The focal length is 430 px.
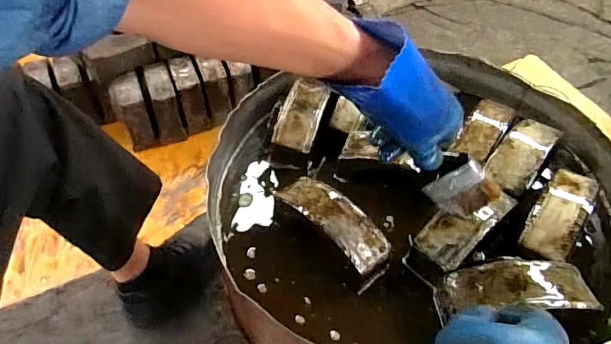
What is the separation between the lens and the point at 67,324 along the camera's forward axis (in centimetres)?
85.4

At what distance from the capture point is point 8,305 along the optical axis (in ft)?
2.964

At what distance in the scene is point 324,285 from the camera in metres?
0.543

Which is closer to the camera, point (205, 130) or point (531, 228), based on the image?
point (531, 228)

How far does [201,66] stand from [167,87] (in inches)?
4.65

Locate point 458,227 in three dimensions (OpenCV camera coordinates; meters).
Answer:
(0.188, 0.068, 0.527)

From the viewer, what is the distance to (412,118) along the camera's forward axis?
39.0 centimetres

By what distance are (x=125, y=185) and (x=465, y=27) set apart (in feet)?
5.021

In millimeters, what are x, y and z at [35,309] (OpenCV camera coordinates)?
(-552, 281, 877)

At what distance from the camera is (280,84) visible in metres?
0.717

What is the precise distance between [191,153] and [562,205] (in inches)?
36.55

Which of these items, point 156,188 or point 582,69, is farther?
point 582,69

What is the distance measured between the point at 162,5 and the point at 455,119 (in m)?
0.292

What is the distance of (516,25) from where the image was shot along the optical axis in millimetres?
1704

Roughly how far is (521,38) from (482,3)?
0.256 meters

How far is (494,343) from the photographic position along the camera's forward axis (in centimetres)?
24.6

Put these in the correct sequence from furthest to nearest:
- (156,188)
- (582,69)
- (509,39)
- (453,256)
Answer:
(509,39)
(582,69)
(156,188)
(453,256)

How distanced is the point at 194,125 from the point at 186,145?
0.064 meters

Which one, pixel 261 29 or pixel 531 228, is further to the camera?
pixel 531 228

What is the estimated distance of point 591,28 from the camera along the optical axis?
1690mm

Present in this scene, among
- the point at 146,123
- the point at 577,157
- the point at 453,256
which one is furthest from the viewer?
the point at 146,123

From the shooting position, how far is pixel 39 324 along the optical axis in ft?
2.817

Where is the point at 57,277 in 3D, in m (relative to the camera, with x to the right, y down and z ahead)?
(-0.556, 0.237, 0.963)
